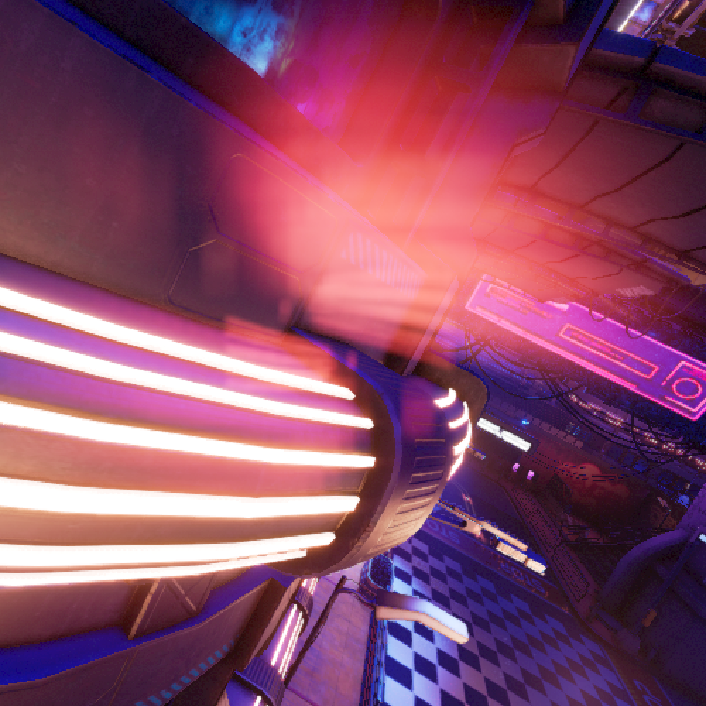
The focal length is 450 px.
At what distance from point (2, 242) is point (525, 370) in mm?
48069

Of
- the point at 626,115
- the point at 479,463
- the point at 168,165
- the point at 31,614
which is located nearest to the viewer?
the point at 168,165

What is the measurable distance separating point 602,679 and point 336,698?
1456 cm

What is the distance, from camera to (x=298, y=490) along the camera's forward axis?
54.7 inches

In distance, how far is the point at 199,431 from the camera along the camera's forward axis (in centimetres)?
110

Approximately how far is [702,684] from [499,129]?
30837 mm

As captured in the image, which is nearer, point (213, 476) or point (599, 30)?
point (213, 476)

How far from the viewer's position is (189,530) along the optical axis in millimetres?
1182

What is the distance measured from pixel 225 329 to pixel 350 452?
679mm

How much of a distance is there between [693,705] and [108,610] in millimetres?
30470

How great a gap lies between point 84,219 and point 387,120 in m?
1.95

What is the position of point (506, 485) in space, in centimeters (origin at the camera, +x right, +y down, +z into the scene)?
(1422, 1232, 4390)

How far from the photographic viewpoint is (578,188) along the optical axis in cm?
695

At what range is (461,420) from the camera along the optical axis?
2.68m

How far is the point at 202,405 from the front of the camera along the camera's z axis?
1121mm

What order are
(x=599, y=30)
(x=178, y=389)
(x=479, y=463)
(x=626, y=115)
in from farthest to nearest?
(x=479, y=463) > (x=626, y=115) > (x=599, y=30) > (x=178, y=389)

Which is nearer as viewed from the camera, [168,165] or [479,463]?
[168,165]

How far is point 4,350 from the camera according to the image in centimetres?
85

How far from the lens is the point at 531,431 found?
46387 mm

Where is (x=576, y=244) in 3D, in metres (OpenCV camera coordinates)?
(4.29, -2.10, 8.98)

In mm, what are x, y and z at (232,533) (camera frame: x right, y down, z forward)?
(-346, 510, 1279)

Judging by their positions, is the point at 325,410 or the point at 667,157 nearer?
the point at 325,410

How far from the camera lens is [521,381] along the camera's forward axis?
147 feet
